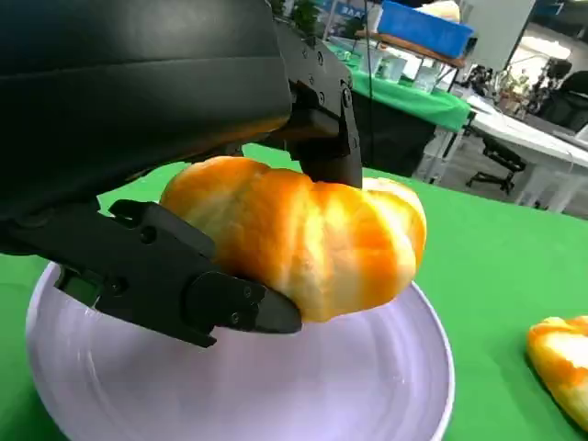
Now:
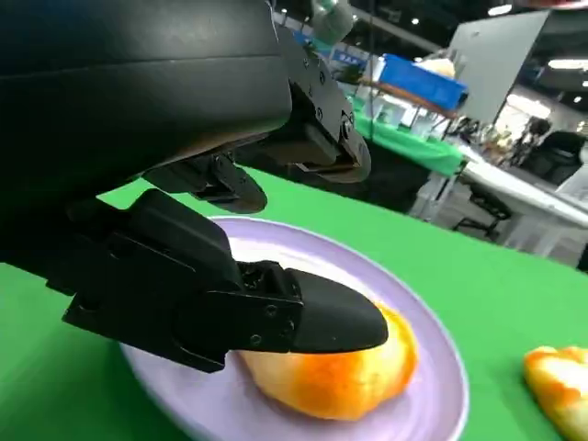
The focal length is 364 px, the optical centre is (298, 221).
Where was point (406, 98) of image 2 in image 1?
[408, 49]
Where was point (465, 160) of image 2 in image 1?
[473, 111]
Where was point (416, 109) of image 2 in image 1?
[421, 60]
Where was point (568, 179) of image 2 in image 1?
[586, 125]
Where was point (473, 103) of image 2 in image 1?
[481, 48]
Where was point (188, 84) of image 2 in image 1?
on the gripper
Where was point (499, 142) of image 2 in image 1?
[515, 89]
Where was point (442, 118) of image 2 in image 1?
[449, 68]
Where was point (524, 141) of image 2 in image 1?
[541, 86]
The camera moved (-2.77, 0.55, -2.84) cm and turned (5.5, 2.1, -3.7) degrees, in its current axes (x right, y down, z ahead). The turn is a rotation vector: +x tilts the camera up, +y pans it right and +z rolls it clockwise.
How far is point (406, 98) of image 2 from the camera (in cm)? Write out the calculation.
Same point in image 1: (408, 49)
Lens distortion: small
With the camera's turn undone = (408, 49) rotated by (-5.5, -2.1, 3.7) degrees = (399, 98)
Parallax in x = 399 - 406 = -7 px, too small to triangulate
Depth ≈ 100.5 cm
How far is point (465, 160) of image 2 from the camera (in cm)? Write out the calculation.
Same point in image 1: (473, 111)
Lens distortion: small
With the camera's turn undone = (473, 111) rotated by (-5.5, -2.1, 3.7) degrees = (459, 160)
Parallax in x = 459 - 465 = -6 px, too small to triangulate
Depth ≈ 97.4 cm
